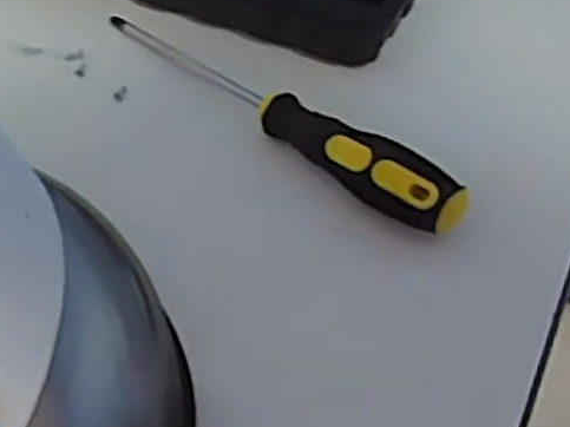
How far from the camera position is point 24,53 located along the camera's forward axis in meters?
0.480

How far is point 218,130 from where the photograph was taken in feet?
1.450

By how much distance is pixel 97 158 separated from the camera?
1.460 feet

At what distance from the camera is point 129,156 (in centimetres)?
44.3

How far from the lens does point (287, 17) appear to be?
0.479 m

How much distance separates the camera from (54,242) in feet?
0.976

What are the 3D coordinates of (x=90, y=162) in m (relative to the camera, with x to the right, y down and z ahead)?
(-0.100, -0.026, 0.446)

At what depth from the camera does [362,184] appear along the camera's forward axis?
403 mm

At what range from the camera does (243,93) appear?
1.482ft

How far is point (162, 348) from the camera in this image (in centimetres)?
33.4
